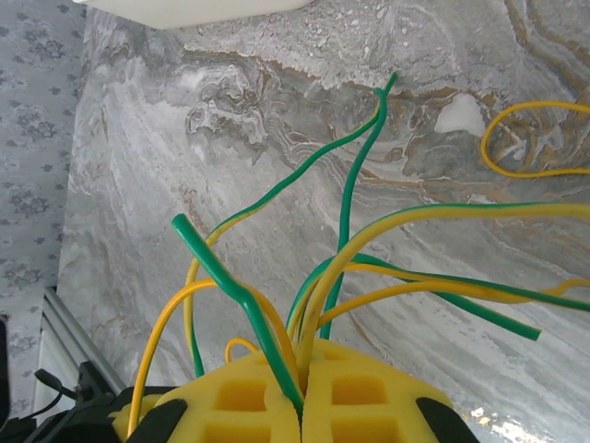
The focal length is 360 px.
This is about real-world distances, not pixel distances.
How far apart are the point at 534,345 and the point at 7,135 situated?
0.641 m

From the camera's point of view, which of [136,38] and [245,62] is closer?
[245,62]

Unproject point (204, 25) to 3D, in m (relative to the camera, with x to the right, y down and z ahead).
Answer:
(-0.074, -0.159, 0.288)

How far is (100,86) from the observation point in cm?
43.5

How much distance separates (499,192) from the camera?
14.4 centimetres

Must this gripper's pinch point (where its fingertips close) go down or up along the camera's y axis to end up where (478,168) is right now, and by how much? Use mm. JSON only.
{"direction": "up", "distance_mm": 58}

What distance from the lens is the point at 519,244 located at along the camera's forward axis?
13.9 centimetres

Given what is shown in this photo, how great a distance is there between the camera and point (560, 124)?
131 mm

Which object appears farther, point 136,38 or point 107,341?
point 107,341

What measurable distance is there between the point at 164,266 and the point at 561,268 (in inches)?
11.37

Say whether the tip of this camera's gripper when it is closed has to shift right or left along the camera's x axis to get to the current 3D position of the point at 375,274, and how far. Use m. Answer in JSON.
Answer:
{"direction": "right", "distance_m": 0.039}

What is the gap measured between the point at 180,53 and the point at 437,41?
0.233m

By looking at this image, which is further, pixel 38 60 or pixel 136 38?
pixel 38 60

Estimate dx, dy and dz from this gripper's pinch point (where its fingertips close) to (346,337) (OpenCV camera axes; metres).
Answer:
(0.026, 0.026, 0.098)

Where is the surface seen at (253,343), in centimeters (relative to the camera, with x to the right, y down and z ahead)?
(-2.8, 8.0, 23.7)

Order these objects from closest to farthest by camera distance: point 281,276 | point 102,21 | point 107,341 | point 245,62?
1. point 281,276
2. point 245,62
3. point 107,341
4. point 102,21

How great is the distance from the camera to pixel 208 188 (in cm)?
27.8

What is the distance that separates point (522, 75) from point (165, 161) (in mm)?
277

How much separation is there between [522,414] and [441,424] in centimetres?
11.2

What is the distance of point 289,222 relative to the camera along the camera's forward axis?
0.220m

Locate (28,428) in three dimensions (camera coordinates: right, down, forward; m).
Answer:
(-0.237, 0.183, 0.316)

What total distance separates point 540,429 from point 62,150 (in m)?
0.648

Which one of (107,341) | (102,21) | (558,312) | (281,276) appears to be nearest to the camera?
(558,312)

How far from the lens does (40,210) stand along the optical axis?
552 mm

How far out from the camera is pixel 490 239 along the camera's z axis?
146mm

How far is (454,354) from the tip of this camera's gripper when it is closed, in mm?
93

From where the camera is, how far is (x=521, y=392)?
137 mm
